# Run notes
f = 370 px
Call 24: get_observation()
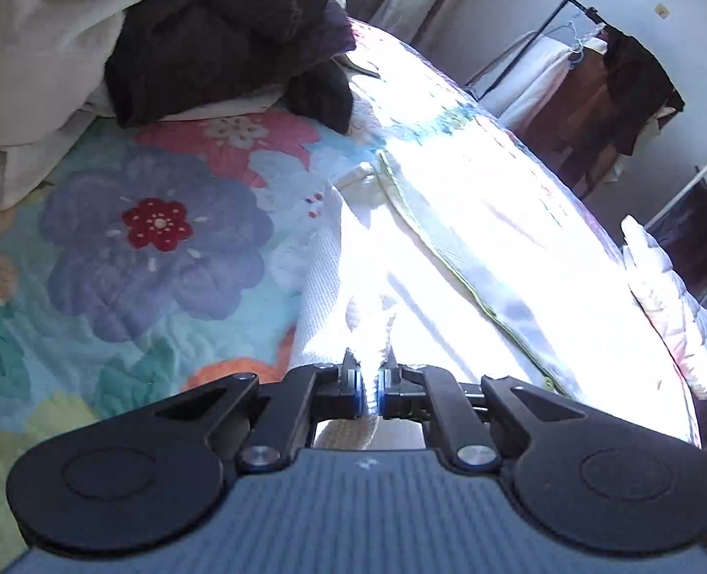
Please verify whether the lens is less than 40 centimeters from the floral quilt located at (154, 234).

Yes.

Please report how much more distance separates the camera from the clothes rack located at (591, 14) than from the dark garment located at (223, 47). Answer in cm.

About 55.7 centimeters.

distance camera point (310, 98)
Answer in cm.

Around 37.3 centimeters.

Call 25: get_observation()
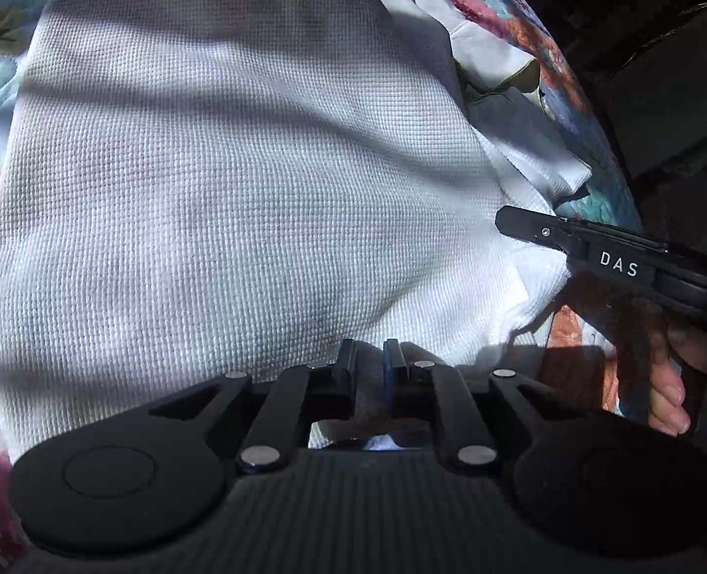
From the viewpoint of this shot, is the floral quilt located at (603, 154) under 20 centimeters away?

No.

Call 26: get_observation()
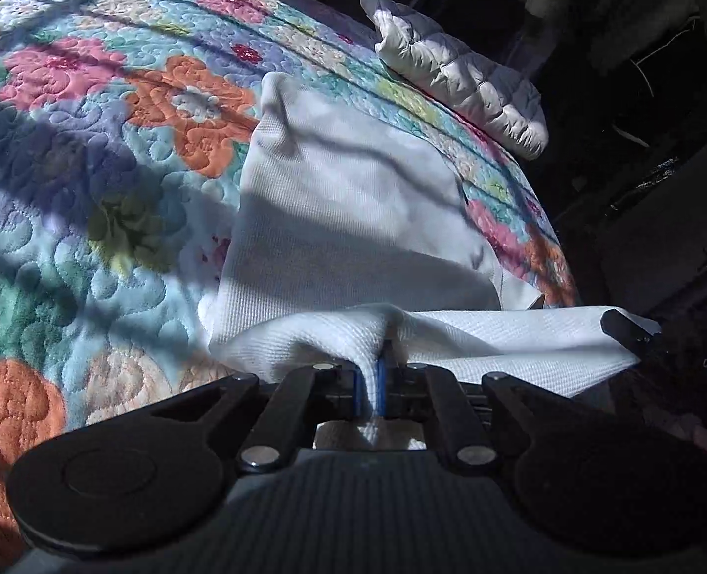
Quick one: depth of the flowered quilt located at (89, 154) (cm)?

23.4 centimeters, roughly.

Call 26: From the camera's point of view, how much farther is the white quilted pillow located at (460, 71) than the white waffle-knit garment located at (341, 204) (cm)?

The white quilted pillow located at (460, 71) is farther by 34.8 centimeters.

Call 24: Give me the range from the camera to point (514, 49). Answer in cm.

Its depth is about 105.5 centimeters.

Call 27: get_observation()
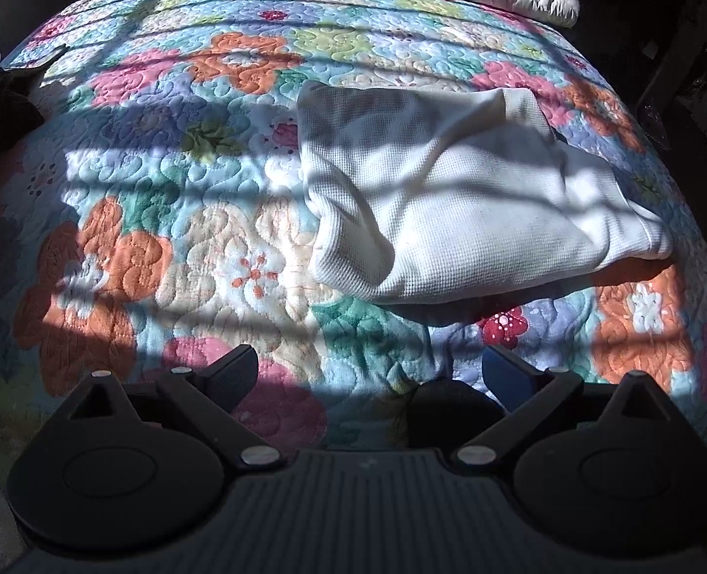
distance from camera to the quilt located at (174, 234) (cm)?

I'd estimate 31.0 centimeters.

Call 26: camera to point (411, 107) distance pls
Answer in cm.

Estimated at 60.4 centimeters.

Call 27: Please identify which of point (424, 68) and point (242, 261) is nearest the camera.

Looks like point (242, 261).

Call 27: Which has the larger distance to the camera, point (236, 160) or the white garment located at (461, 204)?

Point (236, 160) is farther.

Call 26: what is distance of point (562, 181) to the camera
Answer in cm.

About 162.9 centimeters from the camera.

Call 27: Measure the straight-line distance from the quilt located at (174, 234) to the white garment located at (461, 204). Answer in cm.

It comes to 25.7 centimeters.

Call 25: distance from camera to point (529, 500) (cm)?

4.8 centimeters from the camera.

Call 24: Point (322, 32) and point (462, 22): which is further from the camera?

It's point (462, 22).

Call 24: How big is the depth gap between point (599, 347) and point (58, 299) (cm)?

Point (599, 347) sits 25.3 centimeters further back.

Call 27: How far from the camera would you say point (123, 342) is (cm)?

26.4 centimeters or so.

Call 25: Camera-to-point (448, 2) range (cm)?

Point (448, 2) sits about 29.0 centimeters away.

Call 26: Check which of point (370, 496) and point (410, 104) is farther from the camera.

Point (410, 104) is further.

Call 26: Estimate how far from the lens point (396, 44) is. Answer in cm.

Roughly 59.9 centimeters from the viewpoint.

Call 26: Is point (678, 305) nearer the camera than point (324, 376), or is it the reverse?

Point (324, 376), it seems.

